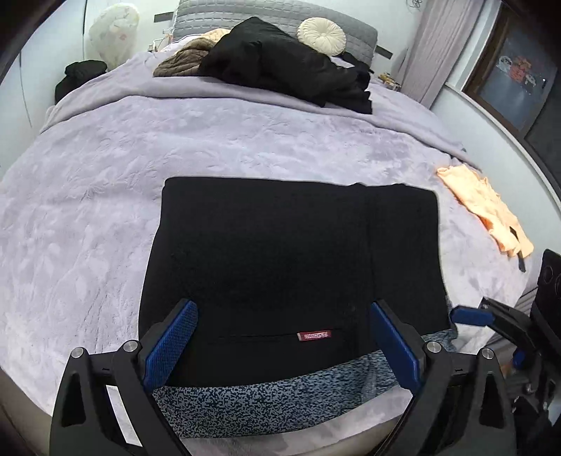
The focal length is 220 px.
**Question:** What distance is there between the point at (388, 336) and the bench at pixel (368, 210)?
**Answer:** This photo doesn't show any bench.

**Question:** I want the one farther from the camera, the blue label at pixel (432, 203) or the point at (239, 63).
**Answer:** I'd need a view that shows the blue label, and this one doesn't.

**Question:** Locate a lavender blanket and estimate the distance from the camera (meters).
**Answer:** (105, 210), 0.191 m

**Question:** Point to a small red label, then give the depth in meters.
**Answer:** (313, 335), 0.131 m

